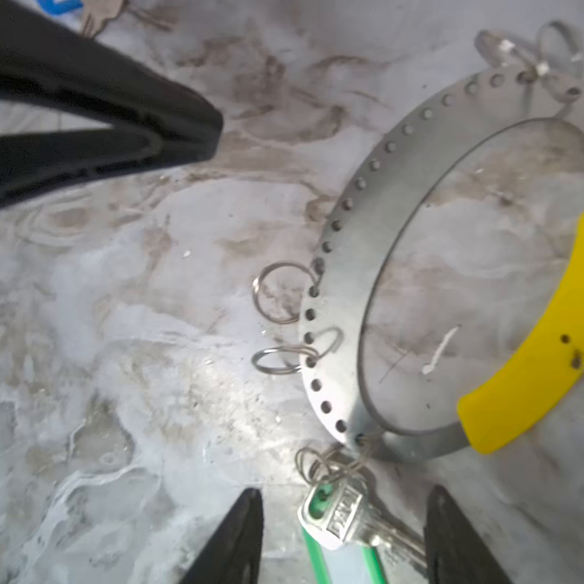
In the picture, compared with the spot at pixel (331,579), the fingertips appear higher.
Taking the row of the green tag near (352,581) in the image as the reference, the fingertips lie above it.
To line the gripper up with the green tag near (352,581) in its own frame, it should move 0.4 centimetres to the right and 5.0 centimetres down.
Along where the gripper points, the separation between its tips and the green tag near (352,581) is 0.9 centimetres.
